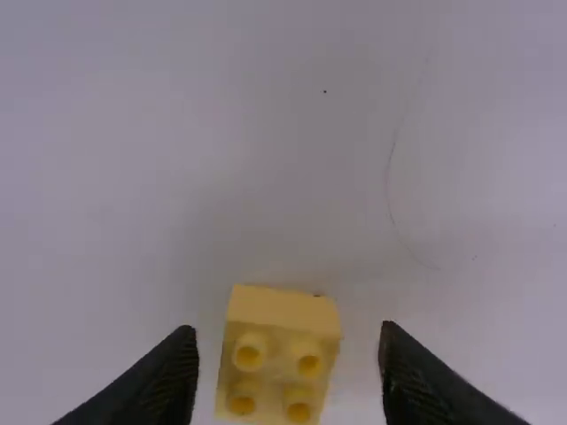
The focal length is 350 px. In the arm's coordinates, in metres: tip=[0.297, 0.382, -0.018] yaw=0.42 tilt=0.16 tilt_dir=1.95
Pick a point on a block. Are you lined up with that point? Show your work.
Block: pixel (282, 334)
Going straight down, the gripper lands at: (287, 343)
Gap right in the image: about -0.002 m
Gap up in the image: about 0.008 m
Image right, in the arm's axes = (cos(yaw), sin(yaw)) = (cos(0.42), sin(0.42)) = (0.913, 0.408)
Image up, in the arm's axes = (-sin(yaw), cos(yaw)) = (-0.408, 0.913)
Move = gap right * image right + gap up * image up = -0.002 * (0.913, 0.408) + 0.008 * (-0.408, 0.913) = (-0.005, 0.006) m
Goal = tip + move = (0.297, 0.382) + (-0.005, 0.006) = (0.292, 0.388) m
Length of the move = sqrt((-0.005)^2 + 0.006^2) = 0.008 m
Lined up (within 0.02 m)? 0.008 < 0.02, so yes
